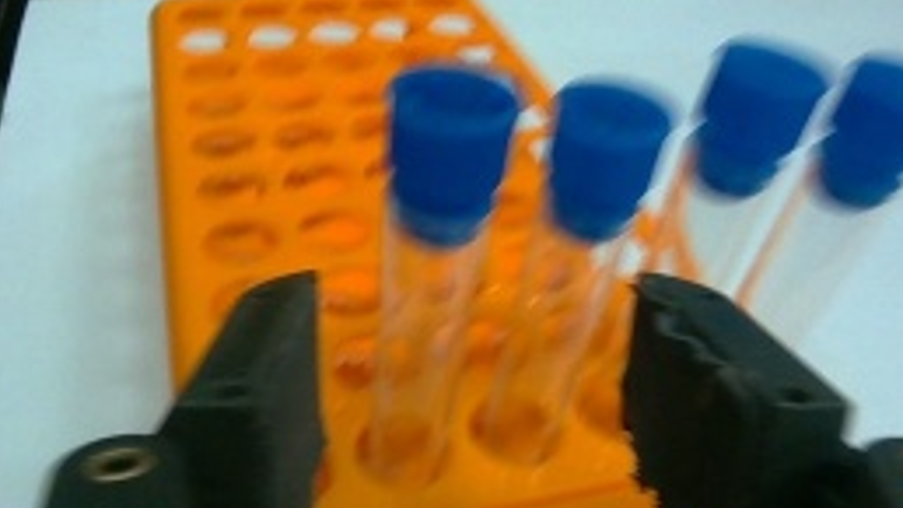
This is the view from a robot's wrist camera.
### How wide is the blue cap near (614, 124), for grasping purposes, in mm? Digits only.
14

